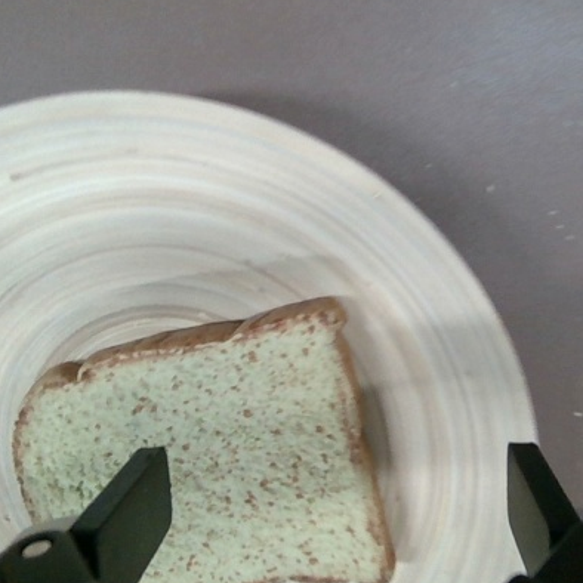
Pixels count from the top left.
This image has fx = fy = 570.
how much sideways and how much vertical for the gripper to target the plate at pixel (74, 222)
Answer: Left by 10.4 cm, up by 6.2 cm
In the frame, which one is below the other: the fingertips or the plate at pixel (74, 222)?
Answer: The fingertips
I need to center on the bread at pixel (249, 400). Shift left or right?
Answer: Left
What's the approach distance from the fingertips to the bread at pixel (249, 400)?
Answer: Approximately 5.8 cm
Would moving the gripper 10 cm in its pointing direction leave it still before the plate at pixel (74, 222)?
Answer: No
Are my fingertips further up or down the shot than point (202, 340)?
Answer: Down
